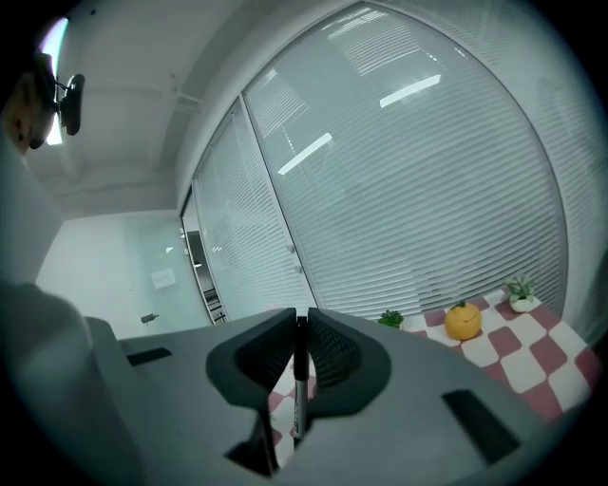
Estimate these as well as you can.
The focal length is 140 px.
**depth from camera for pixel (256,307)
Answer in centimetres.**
89.3 centimetres.

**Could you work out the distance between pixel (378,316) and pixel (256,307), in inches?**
29.8 inches.

